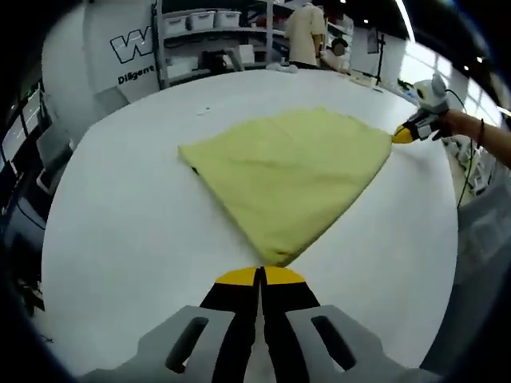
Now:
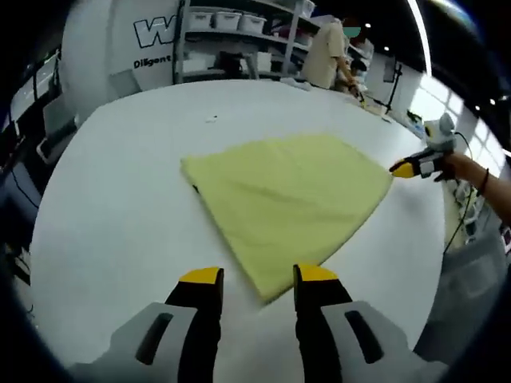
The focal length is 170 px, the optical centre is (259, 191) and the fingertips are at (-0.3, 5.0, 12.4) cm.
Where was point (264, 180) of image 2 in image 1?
[261, 154]
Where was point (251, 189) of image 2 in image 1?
[248, 163]
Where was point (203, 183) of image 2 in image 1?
[201, 164]
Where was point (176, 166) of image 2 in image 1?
[174, 154]
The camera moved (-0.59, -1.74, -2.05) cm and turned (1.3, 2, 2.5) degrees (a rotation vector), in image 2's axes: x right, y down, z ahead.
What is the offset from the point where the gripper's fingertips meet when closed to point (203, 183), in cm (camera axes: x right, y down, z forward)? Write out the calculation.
Same point in image 1: (201, 164)
Lens distortion: too large to triangulate
Depth ≈ 23.6 cm
Right of the camera ≈ -8.1 cm
Down from the camera ≈ -1.1 cm
Offset = (right, down, depth) − fingertips = (-8.1, -1.1, 23.6) − (-0.3, 5.0, 12.4) = (-7.8, -6.1, 11.2) cm
Between the fingers? no
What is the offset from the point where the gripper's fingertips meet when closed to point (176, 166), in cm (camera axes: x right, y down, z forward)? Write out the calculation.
Same point in image 1: (174, 154)
Lens distortion: too large to triangulate
Depth ≈ 27.8 cm
Right of the camera ≈ -14.9 cm
Down from the camera ≈ -4.5 cm
Offset = (right, down, depth) − fingertips = (-14.9, -4.5, 27.8) − (-0.3, 5.0, 12.4) = (-14.6, -9.5, 15.4) cm
Between the fingers? no
